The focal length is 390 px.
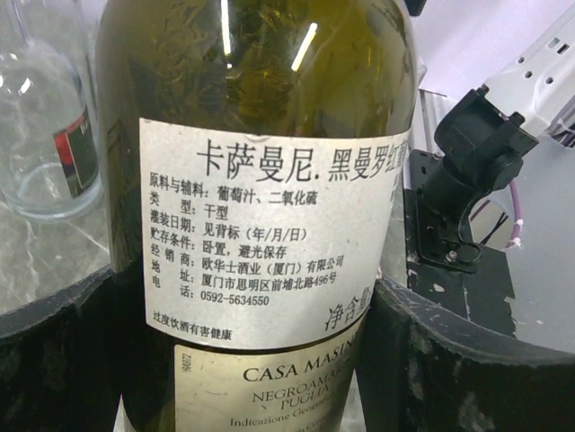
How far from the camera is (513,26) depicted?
615mm

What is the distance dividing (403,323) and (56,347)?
0.256 ft

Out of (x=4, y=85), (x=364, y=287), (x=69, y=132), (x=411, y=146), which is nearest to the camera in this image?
(x=364, y=287)

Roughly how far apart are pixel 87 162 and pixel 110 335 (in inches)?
11.68

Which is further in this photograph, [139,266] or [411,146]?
[411,146]

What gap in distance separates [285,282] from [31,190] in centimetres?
35.2

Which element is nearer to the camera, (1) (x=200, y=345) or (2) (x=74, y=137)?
(1) (x=200, y=345)

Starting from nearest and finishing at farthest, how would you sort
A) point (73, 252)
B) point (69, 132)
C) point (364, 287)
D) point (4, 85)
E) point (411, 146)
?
1. point (364, 287)
2. point (4, 85)
3. point (69, 132)
4. point (73, 252)
5. point (411, 146)

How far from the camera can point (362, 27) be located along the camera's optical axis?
0.069 m

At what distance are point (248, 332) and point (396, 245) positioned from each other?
0.405 m

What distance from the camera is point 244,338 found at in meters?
0.079

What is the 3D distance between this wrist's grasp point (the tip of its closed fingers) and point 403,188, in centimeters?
42.2

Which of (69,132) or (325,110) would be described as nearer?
(325,110)

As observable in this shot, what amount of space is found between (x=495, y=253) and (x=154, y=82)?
501 millimetres

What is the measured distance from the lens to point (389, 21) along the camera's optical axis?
0.073 meters

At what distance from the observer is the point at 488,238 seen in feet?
1.629

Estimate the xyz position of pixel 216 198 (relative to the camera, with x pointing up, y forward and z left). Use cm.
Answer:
(0.3, 6.8, 1.3)

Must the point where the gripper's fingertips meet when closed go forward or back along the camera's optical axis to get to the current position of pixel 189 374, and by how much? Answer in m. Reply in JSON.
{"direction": "back", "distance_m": 0.065}

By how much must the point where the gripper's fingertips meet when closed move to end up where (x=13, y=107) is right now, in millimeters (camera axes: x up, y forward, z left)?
(101, 132, 194)

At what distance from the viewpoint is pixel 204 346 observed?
8.0cm

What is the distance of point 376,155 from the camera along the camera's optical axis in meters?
0.075

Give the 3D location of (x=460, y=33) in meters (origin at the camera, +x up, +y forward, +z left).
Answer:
(0.289, 0.632, -0.273)

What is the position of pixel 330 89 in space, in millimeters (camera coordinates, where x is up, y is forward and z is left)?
(21, 67, -7)

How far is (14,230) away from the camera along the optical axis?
360 mm

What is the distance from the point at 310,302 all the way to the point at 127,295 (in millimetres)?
42

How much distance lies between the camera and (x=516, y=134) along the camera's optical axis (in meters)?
0.383

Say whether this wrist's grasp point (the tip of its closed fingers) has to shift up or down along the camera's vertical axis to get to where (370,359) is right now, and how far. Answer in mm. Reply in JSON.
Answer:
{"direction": "down", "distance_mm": 25}
